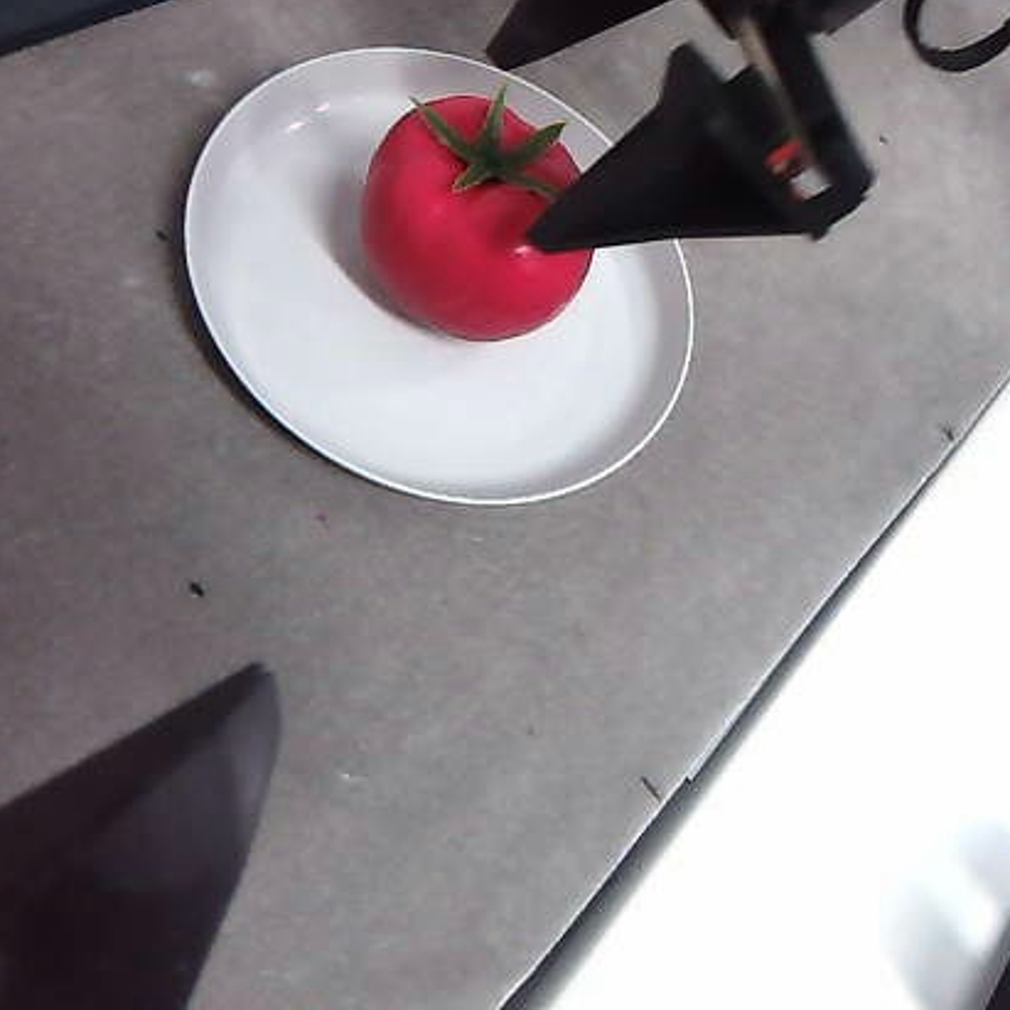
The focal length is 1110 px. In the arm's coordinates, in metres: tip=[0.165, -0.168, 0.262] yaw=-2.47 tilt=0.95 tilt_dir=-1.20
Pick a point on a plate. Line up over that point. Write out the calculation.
Plate: pixel (443, 418)
Spot straight below the gripper: (337, 931)
Error right in the image: about 0.011 m
Error up in the image: about 0.165 m
Image right, in the arm's axes = (cos(yaw), sin(yaw)) = (cos(-2.47), sin(-2.47)) = (-0.783, -0.622)
Image up, in the arm's axes = (-sin(yaw), cos(yaw)) = (0.622, -0.783)
Move = error right * image right + error up * image up = 0.011 * (-0.783, -0.622) + 0.165 * (0.622, -0.783) = (0.094, -0.136) m
New position = tip + move = (0.165, -0.168) + (0.094, -0.136) = (0.259, -0.304) m
Distance to move = sqrt(0.094^2 + (-0.136)^2) = 0.165 m
Lined up already (within 0.02 m)? 0.165 >= 0.02, so no
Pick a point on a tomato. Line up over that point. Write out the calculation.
Tomato: pixel (460, 180)
Spot straight below the gripper: (337, 931)
Error right in the image: about -0.003 m
Error up in the image: about 0.211 m
Image right, in the arm's axes = (cos(yaw), sin(yaw)) = (cos(-2.47), sin(-2.47)) = (-0.783, -0.622)
Image up, in the arm's axes = (-sin(yaw), cos(yaw)) = (0.622, -0.783)
Move = error right * image right + error up * image up = -0.003 * (-0.783, -0.622) + 0.211 * (0.622, -0.783) = (0.134, -0.163) m
New position = tip + move = (0.165, -0.168) + (0.134, -0.163) = (0.299, -0.331) m
Distance to move = sqrt(0.134^2 + (-0.163)^2) = 0.211 m
Lined up already (within 0.02 m)? 0.211 >= 0.02, so no
